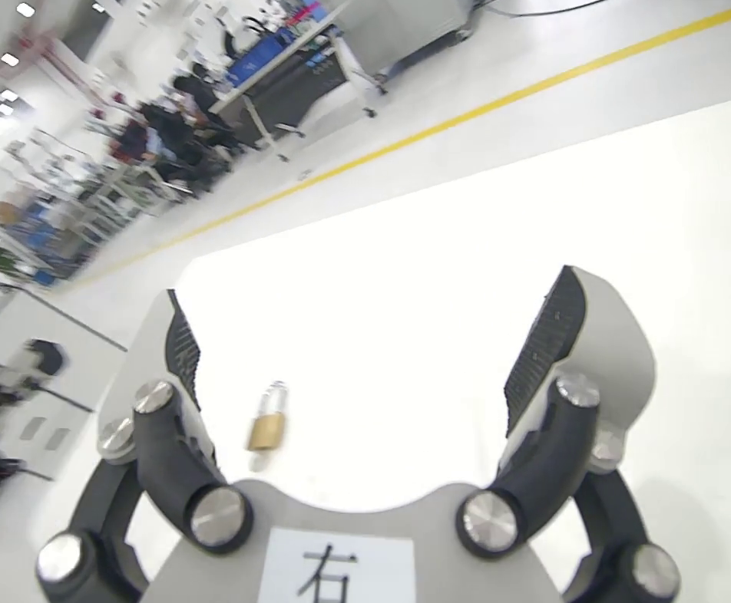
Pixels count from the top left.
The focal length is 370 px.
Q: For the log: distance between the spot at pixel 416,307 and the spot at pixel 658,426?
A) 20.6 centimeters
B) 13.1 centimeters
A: A) 20.6 centimeters
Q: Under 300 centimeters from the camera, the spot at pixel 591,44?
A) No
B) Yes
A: B) Yes
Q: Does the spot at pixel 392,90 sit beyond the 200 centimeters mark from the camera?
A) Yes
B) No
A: A) Yes
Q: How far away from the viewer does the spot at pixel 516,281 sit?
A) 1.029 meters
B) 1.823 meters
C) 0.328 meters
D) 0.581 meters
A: C) 0.328 meters
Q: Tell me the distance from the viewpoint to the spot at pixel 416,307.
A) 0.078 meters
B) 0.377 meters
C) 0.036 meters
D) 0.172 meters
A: B) 0.377 meters
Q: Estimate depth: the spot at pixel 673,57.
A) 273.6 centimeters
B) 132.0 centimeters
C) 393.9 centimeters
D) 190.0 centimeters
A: B) 132.0 centimeters
